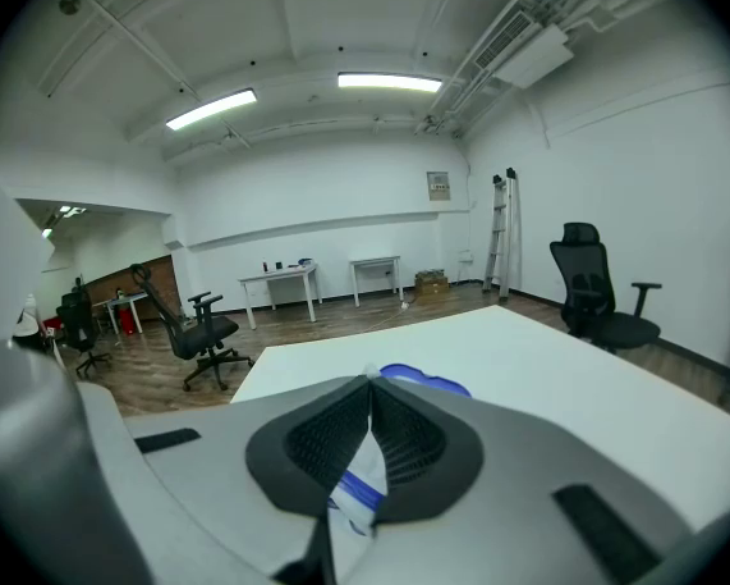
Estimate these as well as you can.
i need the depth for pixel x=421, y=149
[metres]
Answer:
2.87 m
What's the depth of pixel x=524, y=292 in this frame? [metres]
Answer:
2.34 m
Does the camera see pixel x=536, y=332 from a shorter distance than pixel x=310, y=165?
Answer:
yes
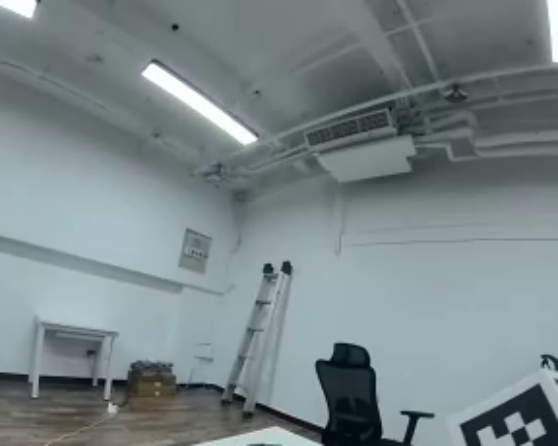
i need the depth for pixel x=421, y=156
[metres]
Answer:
2.78 m
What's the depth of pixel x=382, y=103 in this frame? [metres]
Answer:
2.73 m
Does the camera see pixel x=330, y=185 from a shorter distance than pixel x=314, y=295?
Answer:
no
